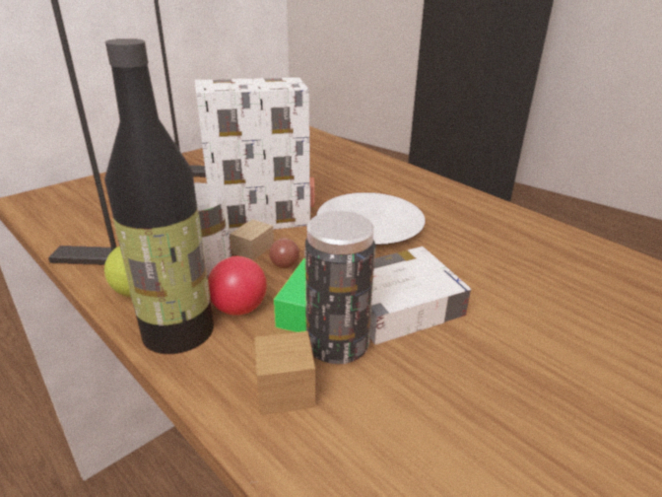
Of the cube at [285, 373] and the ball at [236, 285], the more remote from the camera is the ball.
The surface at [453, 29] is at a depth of 201.5 cm.
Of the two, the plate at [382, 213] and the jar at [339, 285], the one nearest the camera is the jar.
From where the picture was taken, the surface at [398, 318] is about 55.4 cm away.
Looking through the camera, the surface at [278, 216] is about 76.9 cm away.
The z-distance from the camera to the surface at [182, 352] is 54.9 cm.
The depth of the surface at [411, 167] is 100.0 cm.
